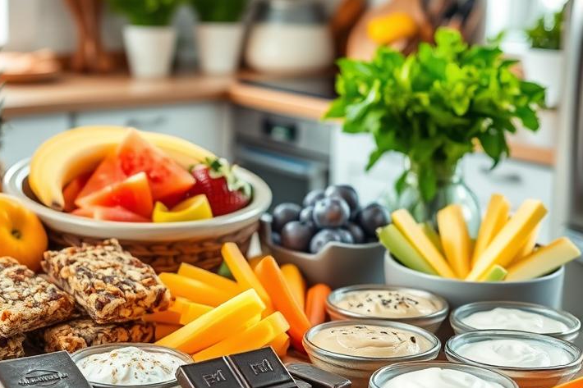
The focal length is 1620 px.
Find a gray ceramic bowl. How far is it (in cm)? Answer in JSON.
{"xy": [477, 289], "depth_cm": 140.9}
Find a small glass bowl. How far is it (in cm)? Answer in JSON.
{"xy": [402, 368], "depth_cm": 125.6}
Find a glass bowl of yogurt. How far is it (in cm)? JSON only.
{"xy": [435, 384], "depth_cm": 122.6}
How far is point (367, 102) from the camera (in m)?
1.519
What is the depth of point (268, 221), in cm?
157.8
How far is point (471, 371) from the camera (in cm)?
124.6
